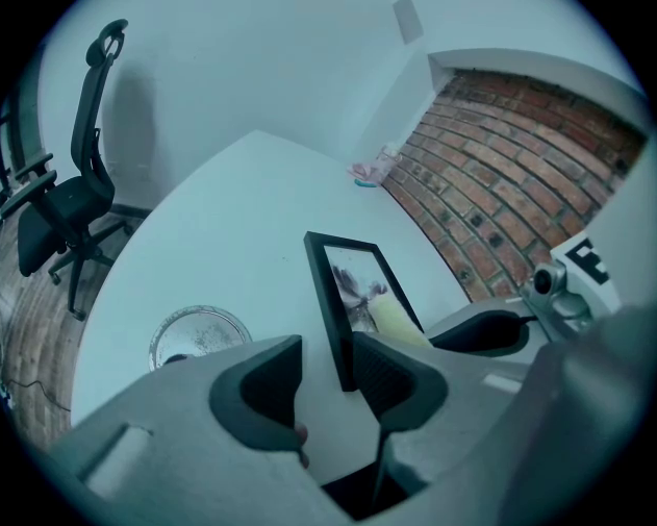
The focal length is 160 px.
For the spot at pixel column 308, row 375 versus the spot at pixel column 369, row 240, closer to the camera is the spot at pixel column 308, row 375.
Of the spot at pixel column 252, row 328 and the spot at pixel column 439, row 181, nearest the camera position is the spot at pixel column 252, row 328.
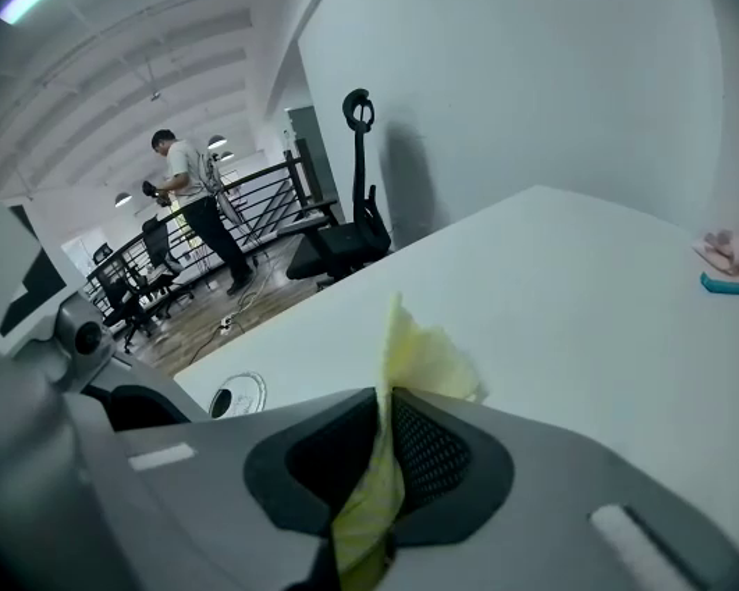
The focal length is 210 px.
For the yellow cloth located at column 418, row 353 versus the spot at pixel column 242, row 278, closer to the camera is the yellow cloth located at column 418, row 353.
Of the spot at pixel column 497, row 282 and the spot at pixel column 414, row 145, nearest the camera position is the spot at pixel column 497, row 282.
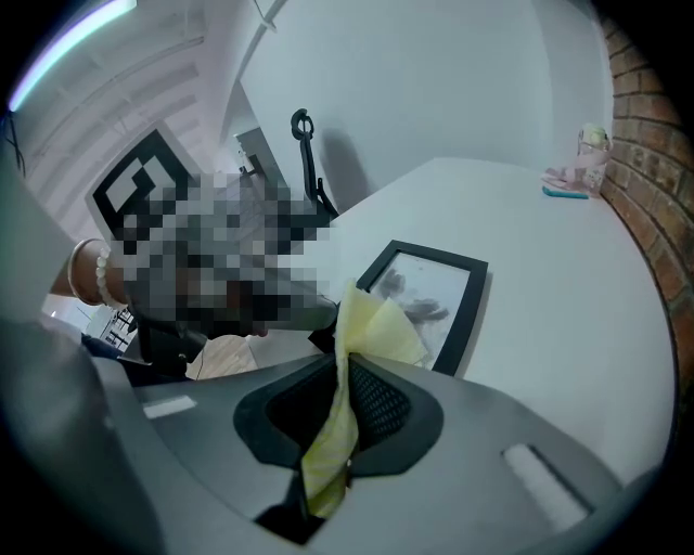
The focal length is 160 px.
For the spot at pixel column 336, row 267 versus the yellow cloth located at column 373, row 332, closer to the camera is the yellow cloth located at column 373, row 332.
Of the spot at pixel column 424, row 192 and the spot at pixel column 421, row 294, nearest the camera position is the spot at pixel column 421, row 294.
